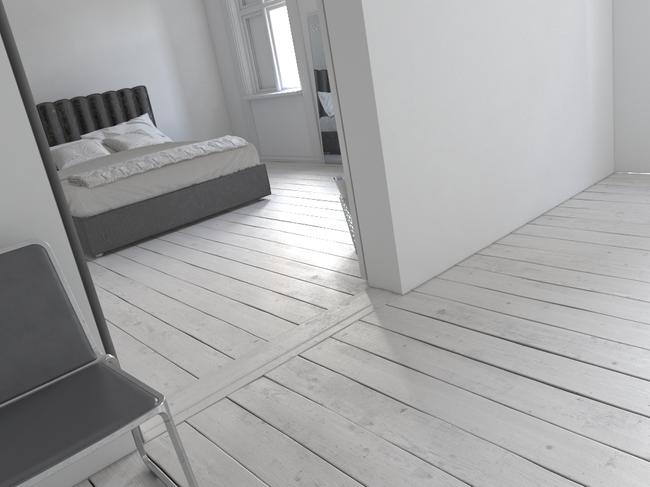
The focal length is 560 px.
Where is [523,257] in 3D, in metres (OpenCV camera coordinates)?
(1.00, 0.08, 2.83)

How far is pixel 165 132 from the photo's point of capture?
276 inches

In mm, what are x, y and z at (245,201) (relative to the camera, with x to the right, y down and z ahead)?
(-695, -346, 4912)

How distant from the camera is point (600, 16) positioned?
3.57 metres

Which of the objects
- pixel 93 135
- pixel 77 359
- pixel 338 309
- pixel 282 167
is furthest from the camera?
pixel 282 167

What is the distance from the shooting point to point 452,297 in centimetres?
254

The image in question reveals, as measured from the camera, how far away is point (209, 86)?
7319mm

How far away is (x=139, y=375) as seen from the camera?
2353mm

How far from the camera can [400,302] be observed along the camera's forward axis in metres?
2.58

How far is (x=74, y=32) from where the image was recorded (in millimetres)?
6183

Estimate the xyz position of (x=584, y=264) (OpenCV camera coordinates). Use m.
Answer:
(1.22, 0.11, 2.64)

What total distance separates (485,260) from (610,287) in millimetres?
643

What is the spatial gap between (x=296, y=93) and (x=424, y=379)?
4.78 metres

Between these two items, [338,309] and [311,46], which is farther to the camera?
[311,46]

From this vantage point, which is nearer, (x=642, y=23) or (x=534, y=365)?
(x=534, y=365)

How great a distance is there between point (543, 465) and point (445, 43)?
6.22 ft

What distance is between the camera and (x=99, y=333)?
1.75m

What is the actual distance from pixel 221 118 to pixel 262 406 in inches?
238

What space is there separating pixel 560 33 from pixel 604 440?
2.55m

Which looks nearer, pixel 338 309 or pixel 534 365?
pixel 534 365

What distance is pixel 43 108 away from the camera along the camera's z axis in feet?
18.4

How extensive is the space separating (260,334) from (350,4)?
146 cm

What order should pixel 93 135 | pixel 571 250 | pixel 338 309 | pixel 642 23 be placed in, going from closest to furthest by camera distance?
pixel 338 309
pixel 571 250
pixel 642 23
pixel 93 135
